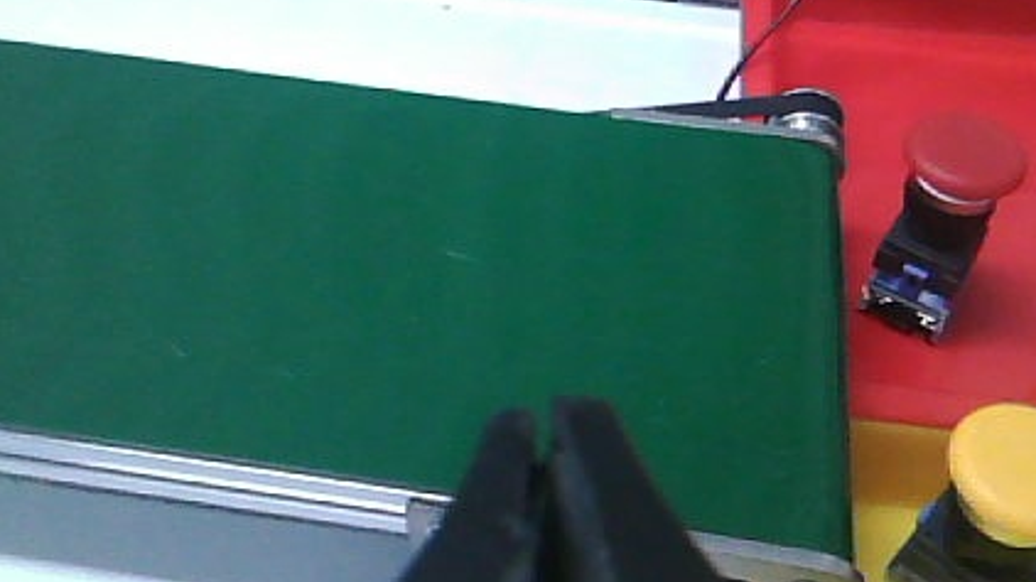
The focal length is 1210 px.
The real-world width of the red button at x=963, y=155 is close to 3.6 cm.
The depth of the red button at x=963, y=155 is 38.3 cm.
